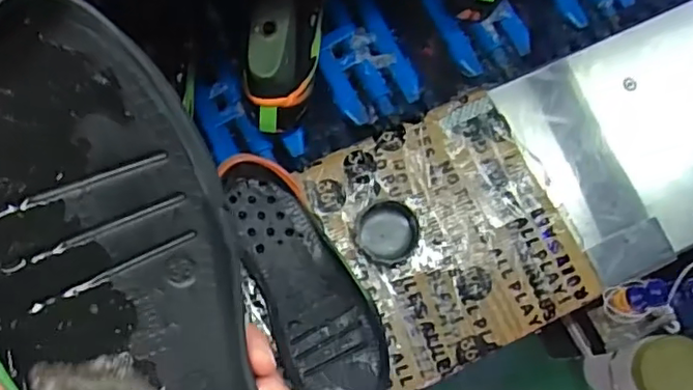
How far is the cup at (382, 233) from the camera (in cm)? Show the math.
Opposite edges: (353, 233), (420, 233)
Actual size ≈ 6.4 cm
Size in pixels = 420 − 353 = 67 px
Focal length ≈ 620 px
Distance = focal length × actual size / size in pixels = 620 × 6.4 / 67 = 59.2 cm
